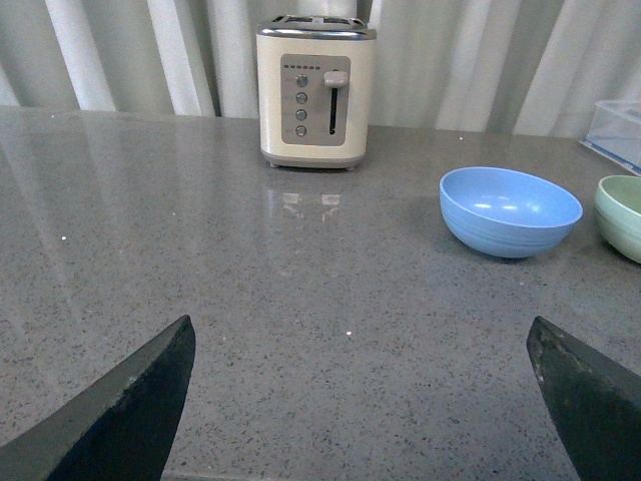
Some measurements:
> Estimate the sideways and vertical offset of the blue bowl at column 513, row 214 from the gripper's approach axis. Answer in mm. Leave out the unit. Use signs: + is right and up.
(216, -130)
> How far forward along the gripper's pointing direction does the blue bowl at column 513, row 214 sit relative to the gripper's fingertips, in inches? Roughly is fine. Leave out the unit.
13
